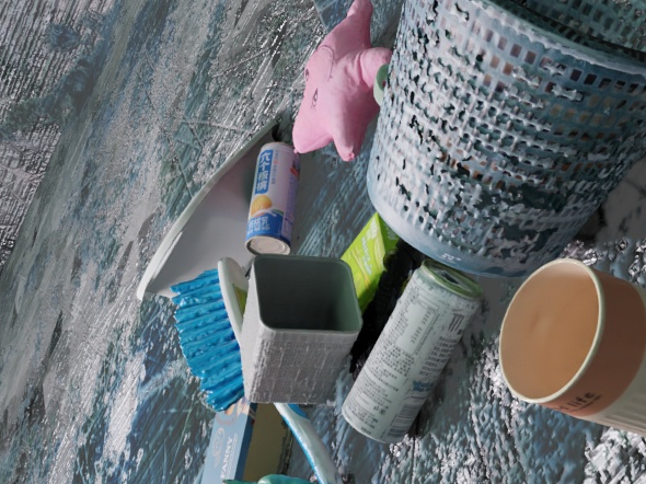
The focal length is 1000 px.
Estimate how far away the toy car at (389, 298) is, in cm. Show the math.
Edge pixels: (418, 250), (350, 369)
Real size ≈ 11.8 cm
Size in the image = sqrt((418 - 350)^2 + (369 - 250)^2) = 137 px
Distance from the camera = focal length * real size / size in the image = 1000 * 11.8 / 137 = 86.1 cm
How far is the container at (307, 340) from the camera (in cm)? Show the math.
Edge pixels: (298, 255), (298, 404)
Real size ≈ 13.4 cm
Size in the image = 404 - 255 = 149 px
Distance from the camera = focal length * real size / size in the image = 1000 * 13.4 / 149 = 89.9 cm
